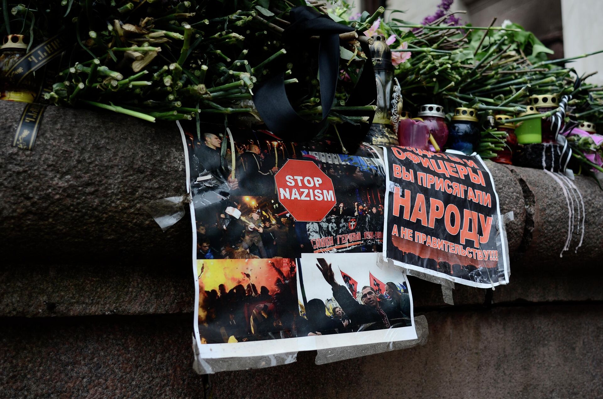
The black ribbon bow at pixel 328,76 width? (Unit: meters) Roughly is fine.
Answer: Approx. 0.21 m
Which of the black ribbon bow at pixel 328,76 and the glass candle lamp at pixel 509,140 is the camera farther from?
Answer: The glass candle lamp
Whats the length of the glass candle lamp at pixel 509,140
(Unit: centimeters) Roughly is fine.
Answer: Approx. 12 cm
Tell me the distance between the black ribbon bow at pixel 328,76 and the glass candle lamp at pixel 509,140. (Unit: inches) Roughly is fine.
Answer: Approx. 28 in
